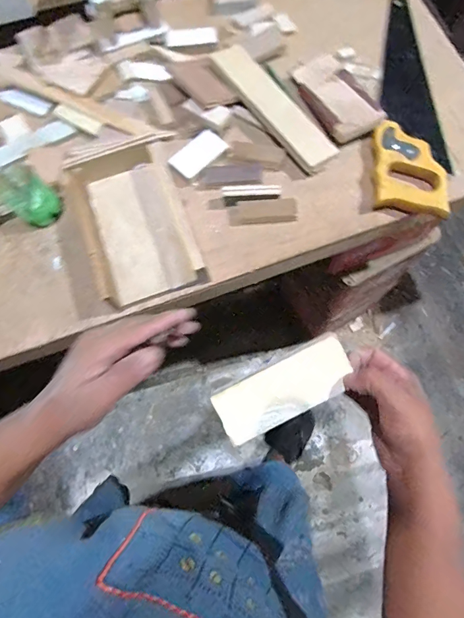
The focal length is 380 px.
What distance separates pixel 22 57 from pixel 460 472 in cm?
147.7

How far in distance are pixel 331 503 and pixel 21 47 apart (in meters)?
1.281

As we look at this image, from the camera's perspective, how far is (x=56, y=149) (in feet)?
1.878

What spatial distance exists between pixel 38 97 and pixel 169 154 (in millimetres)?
233

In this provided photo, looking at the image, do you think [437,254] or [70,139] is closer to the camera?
[70,139]

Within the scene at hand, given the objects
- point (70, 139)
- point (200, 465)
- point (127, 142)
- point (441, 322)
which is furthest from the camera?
point (441, 322)

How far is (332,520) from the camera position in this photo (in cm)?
110.9

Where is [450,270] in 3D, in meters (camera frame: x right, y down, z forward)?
(0.756, -0.133, 1.326)

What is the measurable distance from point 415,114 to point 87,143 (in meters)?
0.494

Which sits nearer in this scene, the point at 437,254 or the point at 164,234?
the point at 164,234

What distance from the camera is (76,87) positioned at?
1.925ft

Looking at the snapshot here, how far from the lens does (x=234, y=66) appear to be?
58.8 cm

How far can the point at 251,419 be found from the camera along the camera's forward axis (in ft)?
1.167

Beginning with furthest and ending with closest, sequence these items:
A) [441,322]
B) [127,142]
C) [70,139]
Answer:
[441,322]
[70,139]
[127,142]

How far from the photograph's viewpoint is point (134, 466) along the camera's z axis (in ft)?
3.847

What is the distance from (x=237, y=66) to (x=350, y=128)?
20.8 centimetres

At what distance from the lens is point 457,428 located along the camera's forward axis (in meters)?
1.179

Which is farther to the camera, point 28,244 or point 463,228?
point 463,228

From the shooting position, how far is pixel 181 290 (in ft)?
1.651

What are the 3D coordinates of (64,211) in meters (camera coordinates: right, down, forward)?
(-0.235, -0.137, 0.540)

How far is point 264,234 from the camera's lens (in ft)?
1.720

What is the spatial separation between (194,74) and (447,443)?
119.0cm

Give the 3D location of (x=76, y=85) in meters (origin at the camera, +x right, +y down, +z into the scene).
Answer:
(-0.238, -0.341, 0.586)
